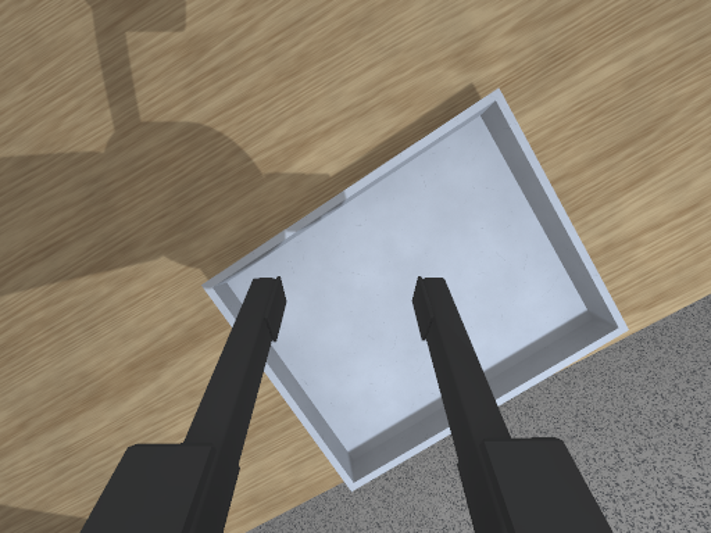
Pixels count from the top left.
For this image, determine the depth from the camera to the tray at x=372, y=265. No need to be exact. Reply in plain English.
In this image, the depth of the tray at x=372, y=265 is roughly 0.25 meters.
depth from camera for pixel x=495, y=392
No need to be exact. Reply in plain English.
In camera coordinates, pixel x=495, y=392 has a depth of 0.25 meters.
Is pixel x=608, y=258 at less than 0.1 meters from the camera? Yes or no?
no
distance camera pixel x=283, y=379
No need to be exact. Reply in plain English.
The distance from the camera to pixel x=283, y=379 is 0.24 meters.
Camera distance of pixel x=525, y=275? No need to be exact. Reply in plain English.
Along the camera's viewing axis, pixel x=525, y=275 is 0.25 meters out.
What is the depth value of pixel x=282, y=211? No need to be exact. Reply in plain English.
The z-distance from the camera to pixel x=282, y=211 is 0.25 meters.
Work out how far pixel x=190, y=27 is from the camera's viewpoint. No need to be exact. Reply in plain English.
Pixel x=190, y=27 lies at roughly 0.23 meters from the camera.
